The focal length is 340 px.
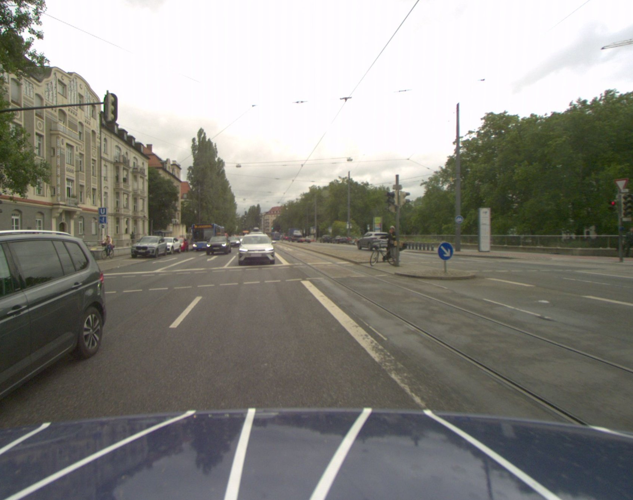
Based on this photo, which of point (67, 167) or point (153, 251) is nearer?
point (153, 251)

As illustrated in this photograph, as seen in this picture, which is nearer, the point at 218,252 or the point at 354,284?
the point at 354,284

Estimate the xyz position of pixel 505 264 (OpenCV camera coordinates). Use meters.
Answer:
(9.02, 0.68, 19.21)

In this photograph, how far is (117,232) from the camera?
149ft

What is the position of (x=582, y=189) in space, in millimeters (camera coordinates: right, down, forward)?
(36270, -8710, 56142)

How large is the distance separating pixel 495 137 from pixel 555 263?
55628 mm

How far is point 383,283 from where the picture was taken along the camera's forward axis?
11.2 metres

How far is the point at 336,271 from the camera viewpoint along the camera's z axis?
47.0 feet

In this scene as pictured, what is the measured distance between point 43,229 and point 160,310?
104 ft

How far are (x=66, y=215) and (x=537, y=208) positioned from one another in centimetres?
6095

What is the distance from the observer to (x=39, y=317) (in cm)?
298

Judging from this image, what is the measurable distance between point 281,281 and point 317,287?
170 cm

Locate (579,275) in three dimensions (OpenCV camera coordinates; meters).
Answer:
(9.38, 0.90, 14.81)

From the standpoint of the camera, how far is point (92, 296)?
4102 mm

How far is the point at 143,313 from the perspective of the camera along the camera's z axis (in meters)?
6.97

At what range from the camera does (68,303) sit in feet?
11.3

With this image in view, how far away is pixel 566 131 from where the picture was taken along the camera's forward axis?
53112mm

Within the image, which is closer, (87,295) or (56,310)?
(56,310)

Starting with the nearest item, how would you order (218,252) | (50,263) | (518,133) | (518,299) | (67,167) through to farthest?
(50,263) < (518,299) < (218,252) < (67,167) < (518,133)

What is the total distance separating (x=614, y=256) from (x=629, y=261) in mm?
3535

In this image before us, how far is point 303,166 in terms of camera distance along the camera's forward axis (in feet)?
67.8

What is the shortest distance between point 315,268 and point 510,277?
6873mm

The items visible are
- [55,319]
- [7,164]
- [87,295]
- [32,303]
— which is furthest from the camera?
[7,164]
